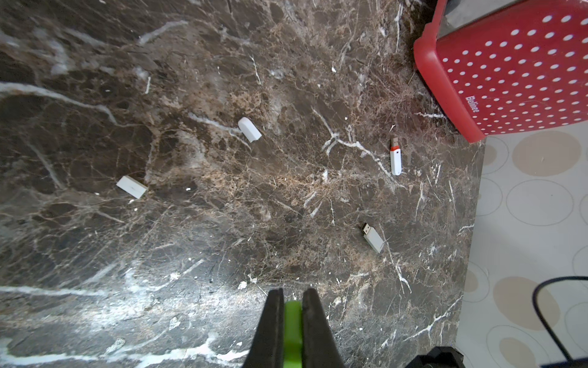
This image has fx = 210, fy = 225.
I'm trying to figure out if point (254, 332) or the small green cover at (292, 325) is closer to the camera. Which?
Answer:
the small green cover at (292, 325)
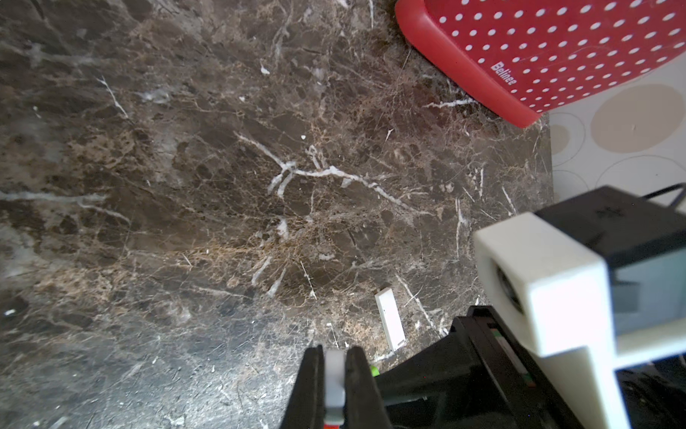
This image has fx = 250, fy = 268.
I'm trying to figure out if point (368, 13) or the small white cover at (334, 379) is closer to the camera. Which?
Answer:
the small white cover at (334, 379)
